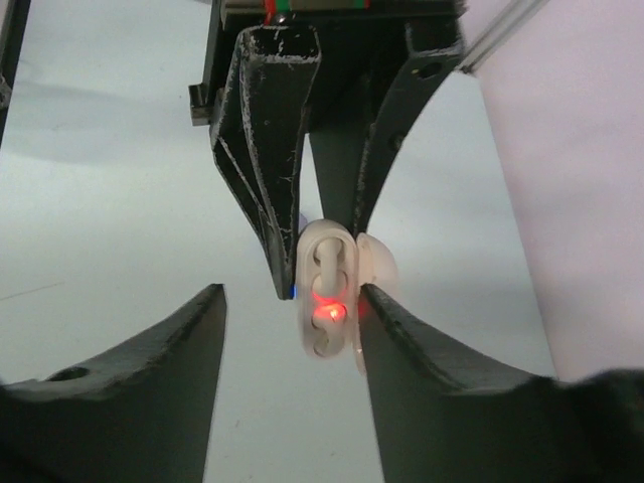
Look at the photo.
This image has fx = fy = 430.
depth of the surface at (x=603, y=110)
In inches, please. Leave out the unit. 24.0
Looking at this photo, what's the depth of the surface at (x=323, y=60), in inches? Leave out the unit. 5.8
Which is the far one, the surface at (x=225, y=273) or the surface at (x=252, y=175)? surface at (x=225, y=273)
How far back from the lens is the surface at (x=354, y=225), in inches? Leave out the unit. 7.3
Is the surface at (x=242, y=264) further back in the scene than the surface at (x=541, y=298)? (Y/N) N
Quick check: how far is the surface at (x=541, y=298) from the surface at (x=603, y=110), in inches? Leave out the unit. 10.8
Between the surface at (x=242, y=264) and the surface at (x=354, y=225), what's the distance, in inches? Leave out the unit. 12.4
